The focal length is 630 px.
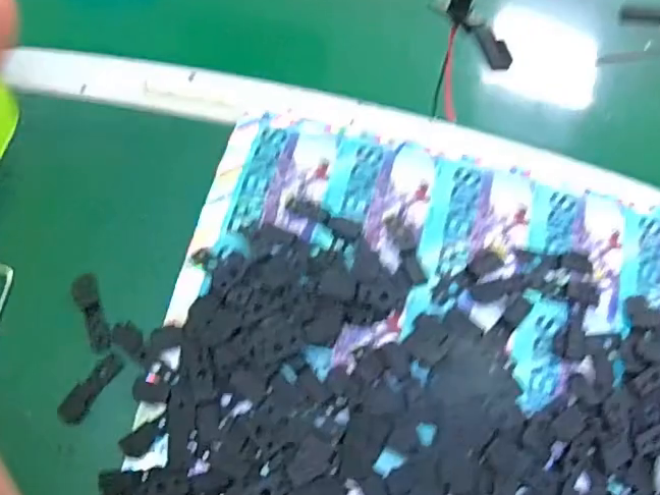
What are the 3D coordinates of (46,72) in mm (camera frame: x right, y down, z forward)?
(-237, -149, 469)

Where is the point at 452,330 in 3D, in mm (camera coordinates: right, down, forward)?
(73, 49, 366)

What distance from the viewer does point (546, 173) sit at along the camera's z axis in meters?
0.417

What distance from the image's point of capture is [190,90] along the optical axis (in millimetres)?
451

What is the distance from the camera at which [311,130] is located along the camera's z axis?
0.434 meters

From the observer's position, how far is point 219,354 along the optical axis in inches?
13.70

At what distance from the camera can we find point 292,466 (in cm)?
32.3

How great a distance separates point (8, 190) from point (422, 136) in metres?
0.305

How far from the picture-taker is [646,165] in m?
0.948

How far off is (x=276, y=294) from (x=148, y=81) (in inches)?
8.26

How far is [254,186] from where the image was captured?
413 mm

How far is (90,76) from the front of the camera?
46.1cm

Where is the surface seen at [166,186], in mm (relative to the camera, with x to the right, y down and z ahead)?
(-111, -43, 413)

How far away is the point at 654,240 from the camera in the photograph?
0.392 metres
